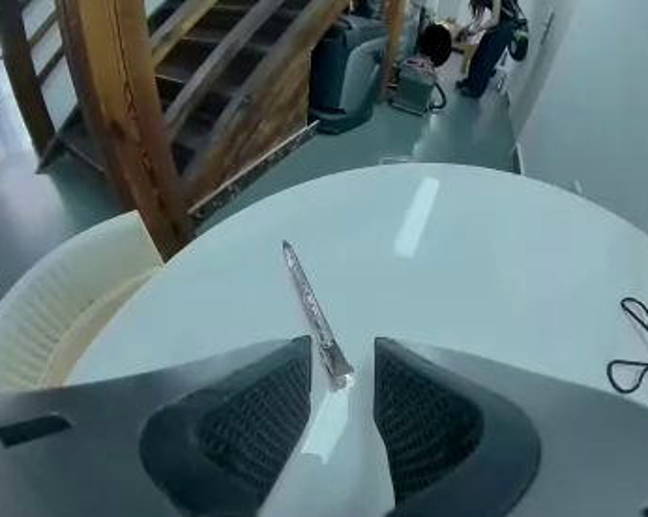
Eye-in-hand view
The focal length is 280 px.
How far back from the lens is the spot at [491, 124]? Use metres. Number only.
2.208
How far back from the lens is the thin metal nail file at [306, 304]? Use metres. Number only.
0.152
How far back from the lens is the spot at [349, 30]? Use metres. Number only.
1.241
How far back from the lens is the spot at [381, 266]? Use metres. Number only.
0.171
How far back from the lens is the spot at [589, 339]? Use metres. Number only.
0.139
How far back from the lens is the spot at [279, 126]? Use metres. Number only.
1.374
